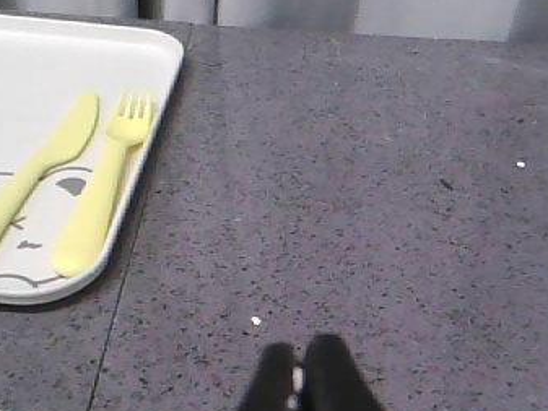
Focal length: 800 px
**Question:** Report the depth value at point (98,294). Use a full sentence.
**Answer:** Point (98,294) lies at roughly 37.6 centimeters from the camera.

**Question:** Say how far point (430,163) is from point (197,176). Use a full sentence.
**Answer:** Point (197,176) lies at a distance from point (430,163) of about 13.9 centimeters.

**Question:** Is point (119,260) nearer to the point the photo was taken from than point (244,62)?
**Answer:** yes

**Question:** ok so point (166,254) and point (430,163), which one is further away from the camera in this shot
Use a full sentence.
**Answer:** Checking point (166,254) against point (430,163), the farther from the camera turns out to be point (430,163).

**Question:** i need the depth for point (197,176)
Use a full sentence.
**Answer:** The camera sees point (197,176) at a depth of 45.3 centimeters.

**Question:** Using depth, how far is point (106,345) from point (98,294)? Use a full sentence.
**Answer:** As the crow flies, point (106,345) to point (98,294) is 3.1 centimeters.

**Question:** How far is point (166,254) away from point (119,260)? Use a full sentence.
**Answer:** The segment joining point (166,254) and point (119,260) has a length of 2.3 centimeters.

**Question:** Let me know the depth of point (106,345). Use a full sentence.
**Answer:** Seen from the camera, point (106,345) lies at a depth of 35.3 centimeters.

